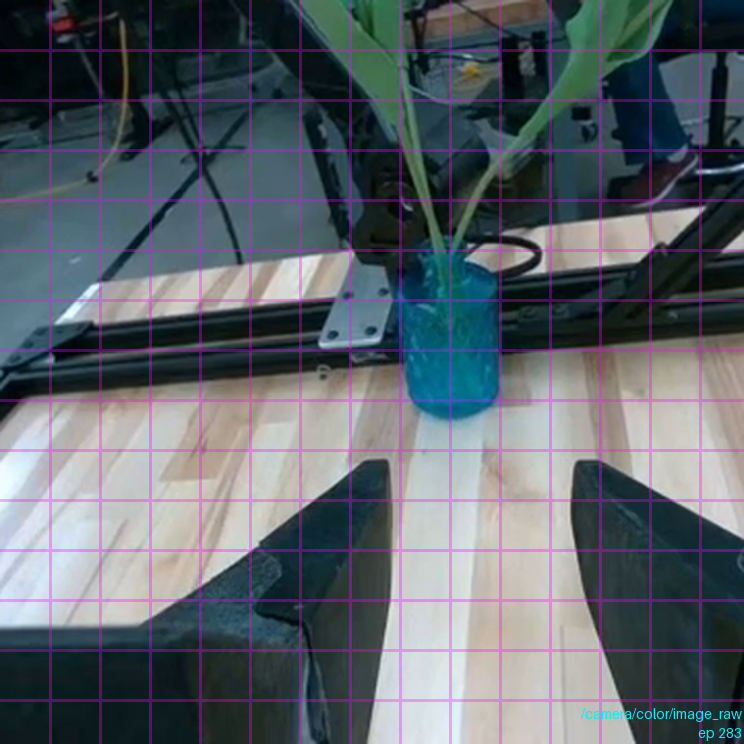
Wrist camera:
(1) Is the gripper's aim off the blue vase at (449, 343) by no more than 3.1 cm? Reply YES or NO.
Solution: NO.
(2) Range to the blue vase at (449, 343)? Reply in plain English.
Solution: Depth: 41.5 cm.
